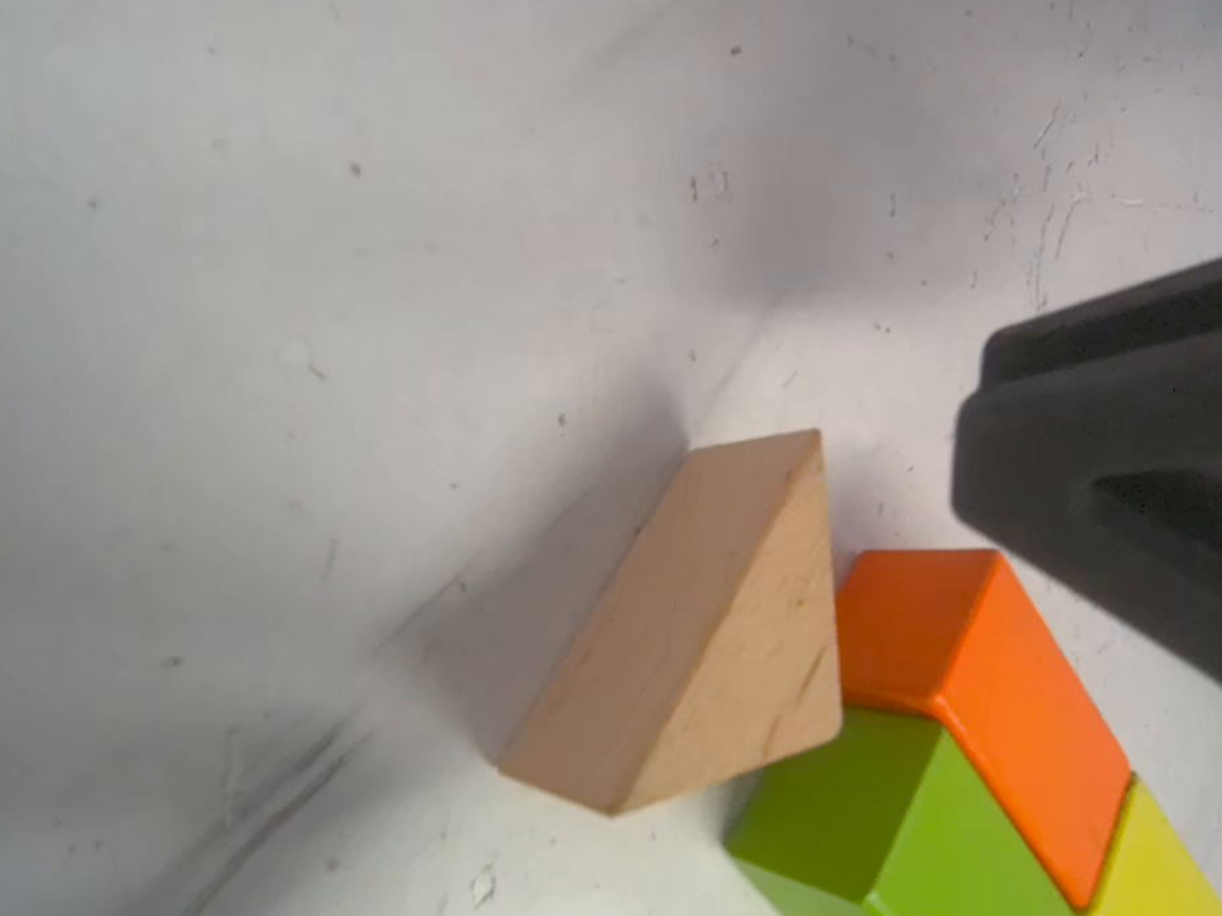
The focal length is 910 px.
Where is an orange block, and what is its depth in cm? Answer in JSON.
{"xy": [986, 689], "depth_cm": 14.7}
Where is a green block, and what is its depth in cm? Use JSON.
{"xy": [919, 882], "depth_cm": 13.4}
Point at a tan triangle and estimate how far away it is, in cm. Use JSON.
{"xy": [681, 629], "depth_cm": 11.8}
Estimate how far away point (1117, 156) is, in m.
0.247
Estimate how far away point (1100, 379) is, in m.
0.098
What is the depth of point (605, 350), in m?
0.140
